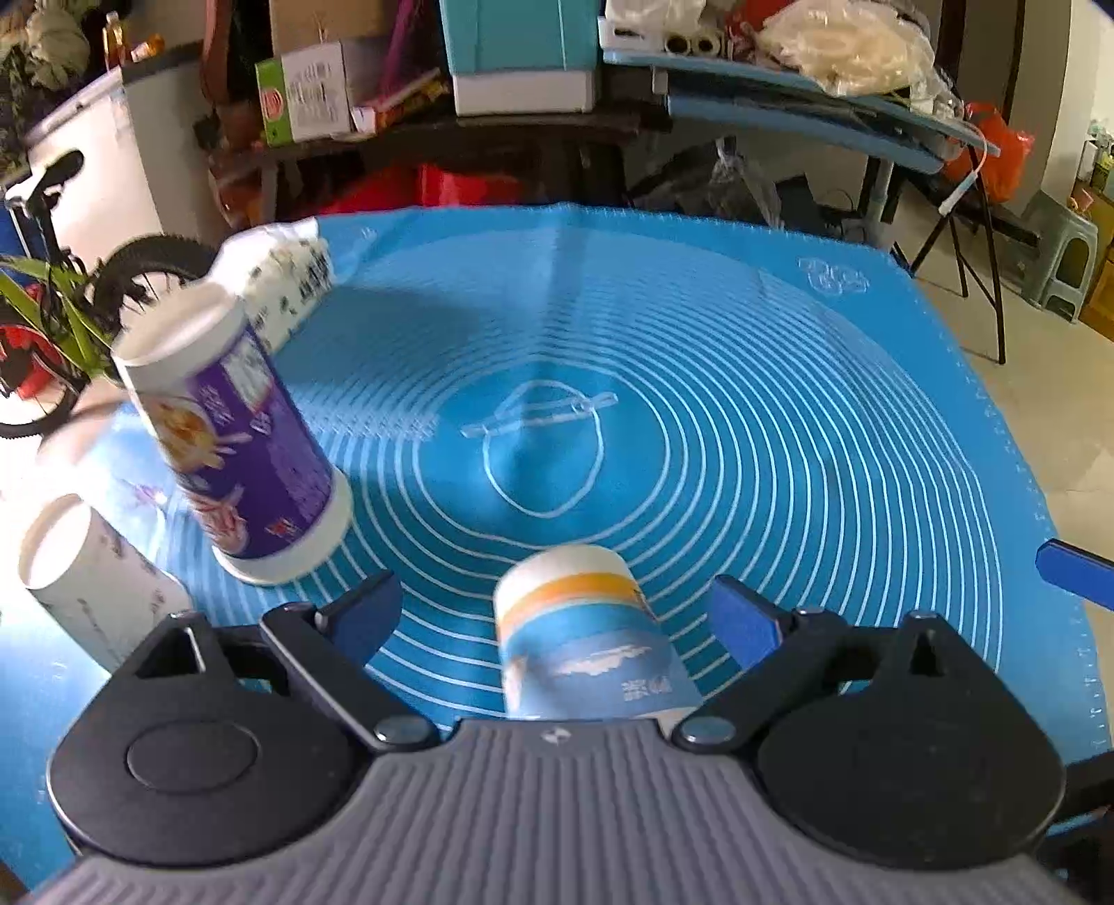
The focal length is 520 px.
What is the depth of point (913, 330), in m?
0.36
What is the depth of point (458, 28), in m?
0.69
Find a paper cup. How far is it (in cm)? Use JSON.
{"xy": [585, 649], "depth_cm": 14.0}
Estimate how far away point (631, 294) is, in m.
0.38
